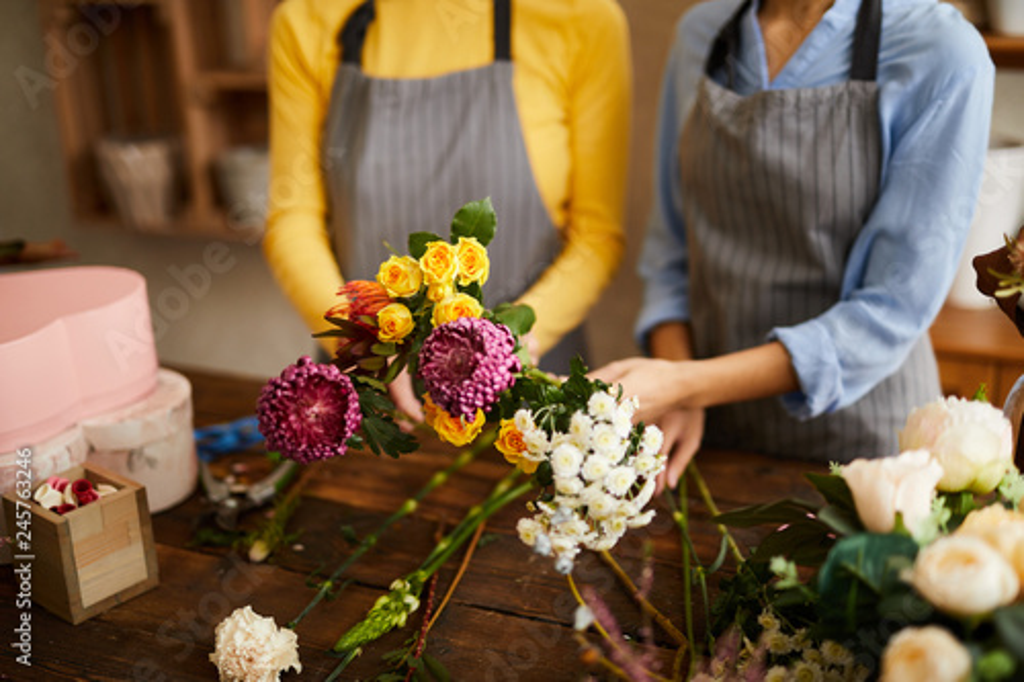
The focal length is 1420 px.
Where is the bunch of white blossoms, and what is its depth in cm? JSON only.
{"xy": [590, 478], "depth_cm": 111.3}
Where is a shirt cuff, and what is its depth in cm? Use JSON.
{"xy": [812, 369], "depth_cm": 152.3}
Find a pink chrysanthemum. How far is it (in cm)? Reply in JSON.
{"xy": [308, 412], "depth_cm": 115.6}
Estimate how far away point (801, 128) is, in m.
1.593
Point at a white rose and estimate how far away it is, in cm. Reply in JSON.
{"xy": [963, 441], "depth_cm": 107.4}
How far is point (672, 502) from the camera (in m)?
1.479
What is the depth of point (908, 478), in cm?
103.4
